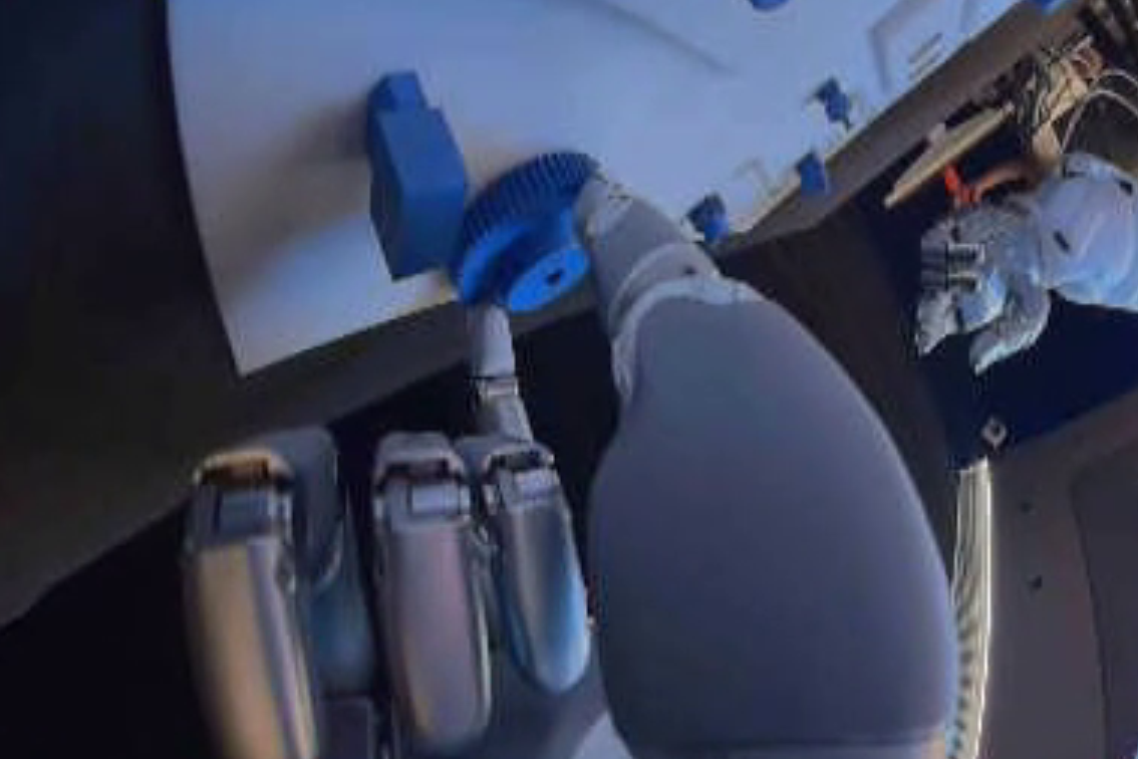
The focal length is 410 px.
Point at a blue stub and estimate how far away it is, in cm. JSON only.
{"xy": [419, 182], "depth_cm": 5.9}
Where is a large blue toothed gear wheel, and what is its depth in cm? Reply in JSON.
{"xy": [519, 251], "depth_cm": 12.8}
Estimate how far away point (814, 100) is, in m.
0.177
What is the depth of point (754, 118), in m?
0.167
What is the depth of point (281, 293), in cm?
9.4
